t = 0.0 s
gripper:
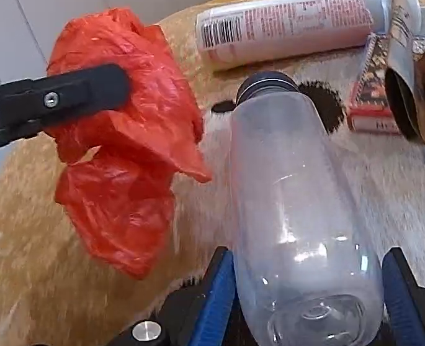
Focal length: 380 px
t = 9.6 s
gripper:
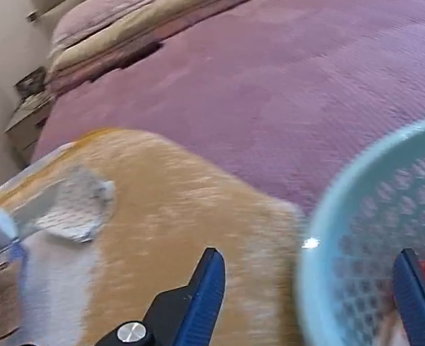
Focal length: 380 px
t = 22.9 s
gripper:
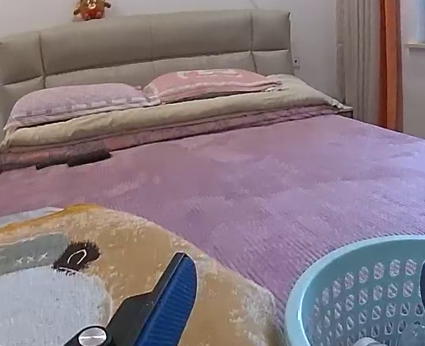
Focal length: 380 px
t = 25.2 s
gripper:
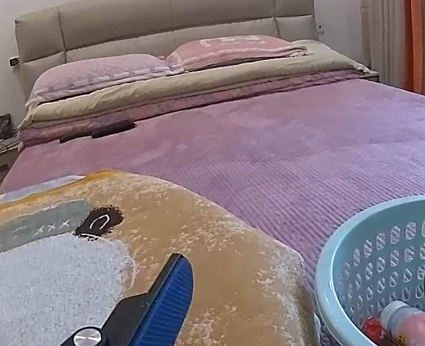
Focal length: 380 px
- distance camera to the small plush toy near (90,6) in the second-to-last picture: 2086 mm
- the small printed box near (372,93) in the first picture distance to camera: 202 mm
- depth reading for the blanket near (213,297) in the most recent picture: 269 mm
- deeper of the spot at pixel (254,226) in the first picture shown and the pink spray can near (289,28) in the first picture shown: the pink spray can near (289,28) in the first picture shown
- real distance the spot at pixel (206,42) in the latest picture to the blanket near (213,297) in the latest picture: 1750 mm
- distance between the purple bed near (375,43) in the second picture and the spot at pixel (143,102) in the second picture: 622 mm
